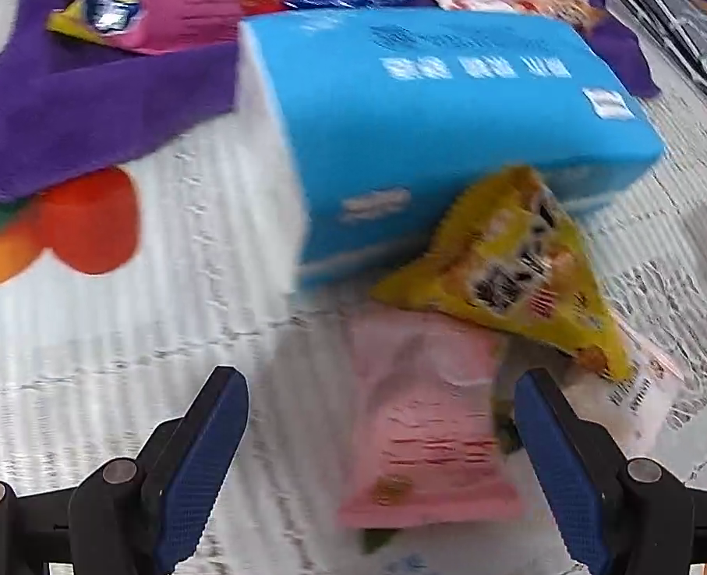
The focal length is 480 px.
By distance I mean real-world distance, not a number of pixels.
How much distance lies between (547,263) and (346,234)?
0.200 feet

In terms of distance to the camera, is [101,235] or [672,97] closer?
[101,235]

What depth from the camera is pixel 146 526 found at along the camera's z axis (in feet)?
0.225

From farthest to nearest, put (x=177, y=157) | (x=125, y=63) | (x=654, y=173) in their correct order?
(x=654, y=173)
(x=177, y=157)
(x=125, y=63)

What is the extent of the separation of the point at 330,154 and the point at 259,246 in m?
0.060

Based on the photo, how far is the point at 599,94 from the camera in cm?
16.0

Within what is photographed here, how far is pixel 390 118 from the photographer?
13.1cm

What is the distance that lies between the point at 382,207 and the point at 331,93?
0.038 m

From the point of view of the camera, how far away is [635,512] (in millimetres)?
64

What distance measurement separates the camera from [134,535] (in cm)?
6.6

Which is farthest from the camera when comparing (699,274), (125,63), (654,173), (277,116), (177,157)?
(654,173)

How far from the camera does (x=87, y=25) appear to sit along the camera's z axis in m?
0.161

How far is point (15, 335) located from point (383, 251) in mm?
135

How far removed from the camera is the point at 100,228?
16.3 centimetres

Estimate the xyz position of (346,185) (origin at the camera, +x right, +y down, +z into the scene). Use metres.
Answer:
(-0.002, -0.026, 0.122)

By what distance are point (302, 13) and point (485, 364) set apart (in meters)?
0.133

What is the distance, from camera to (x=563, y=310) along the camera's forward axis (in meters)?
0.139

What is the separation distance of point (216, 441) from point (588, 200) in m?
0.168

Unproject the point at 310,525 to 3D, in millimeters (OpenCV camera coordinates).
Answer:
(-14, 71, 131)

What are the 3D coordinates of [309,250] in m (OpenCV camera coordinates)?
(-0.012, -0.011, 0.136)

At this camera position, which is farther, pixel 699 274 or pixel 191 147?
pixel 699 274

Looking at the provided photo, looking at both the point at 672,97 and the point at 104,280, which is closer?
the point at 104,280

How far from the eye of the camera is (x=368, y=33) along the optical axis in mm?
144
